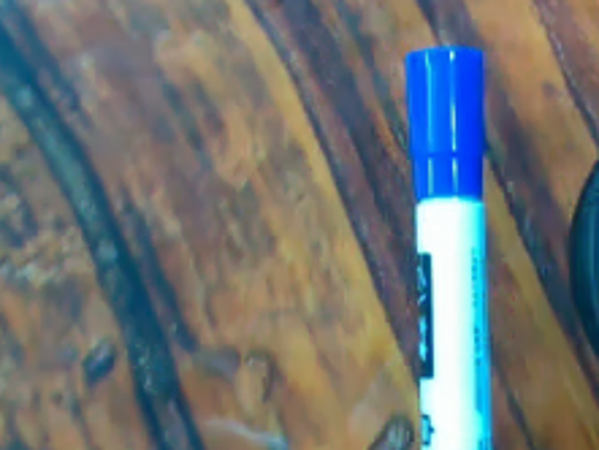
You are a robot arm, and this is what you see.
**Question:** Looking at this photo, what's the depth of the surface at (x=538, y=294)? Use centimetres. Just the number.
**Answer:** 28

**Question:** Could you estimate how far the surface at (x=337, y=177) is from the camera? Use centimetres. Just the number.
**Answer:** 29

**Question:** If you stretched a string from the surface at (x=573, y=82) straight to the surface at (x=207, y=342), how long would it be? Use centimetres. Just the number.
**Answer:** 11

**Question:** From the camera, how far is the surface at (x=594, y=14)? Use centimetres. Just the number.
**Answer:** 28

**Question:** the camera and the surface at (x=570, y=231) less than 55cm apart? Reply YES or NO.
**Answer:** YES.

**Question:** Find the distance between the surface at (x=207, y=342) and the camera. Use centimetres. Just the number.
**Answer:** 29

